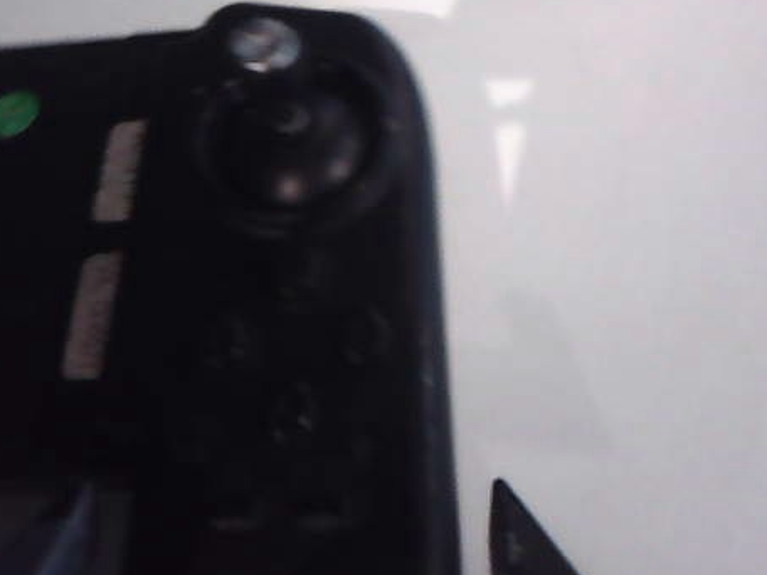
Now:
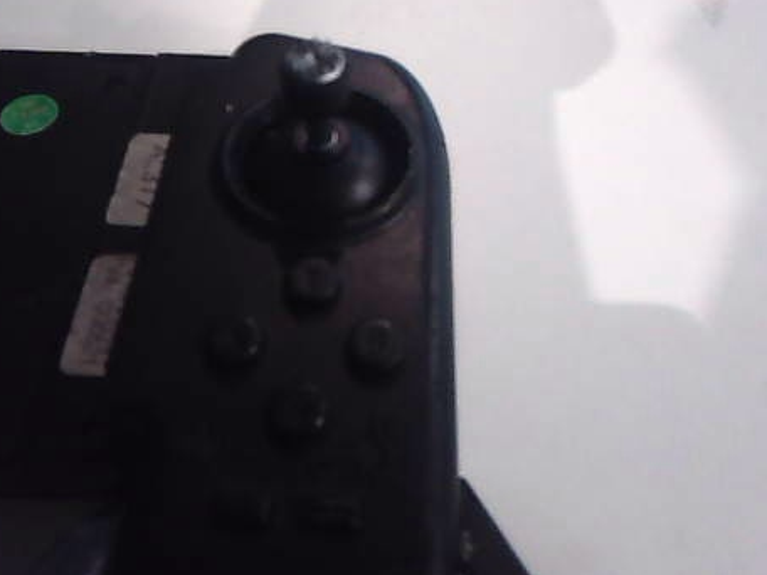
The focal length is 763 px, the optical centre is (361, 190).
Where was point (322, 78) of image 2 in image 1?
moved
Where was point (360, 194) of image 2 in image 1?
moved
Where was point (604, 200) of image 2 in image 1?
out of view
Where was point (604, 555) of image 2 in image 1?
out of view
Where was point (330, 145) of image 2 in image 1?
moved
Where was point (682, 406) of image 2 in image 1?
out of view
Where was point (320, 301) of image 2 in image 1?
moved
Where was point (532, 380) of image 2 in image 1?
out of view
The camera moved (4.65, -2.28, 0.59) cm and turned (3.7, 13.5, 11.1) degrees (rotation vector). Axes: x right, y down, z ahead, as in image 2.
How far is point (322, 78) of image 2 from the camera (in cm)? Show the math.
In image 1: it moved, so can't triangulate
Depth by eye ≈ 11.5 cm
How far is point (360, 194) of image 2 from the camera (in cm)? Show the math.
In image 1: it moved, so can't triangulate
Depth by eye ≈ 11.2 cm
